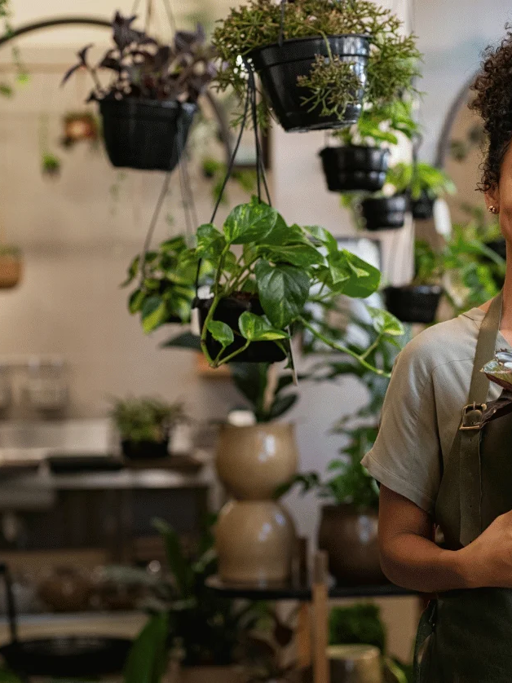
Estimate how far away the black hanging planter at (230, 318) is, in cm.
207.4
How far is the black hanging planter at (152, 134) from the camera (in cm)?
256.6
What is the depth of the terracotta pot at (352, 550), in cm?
320.3
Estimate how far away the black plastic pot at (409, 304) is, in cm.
314.5
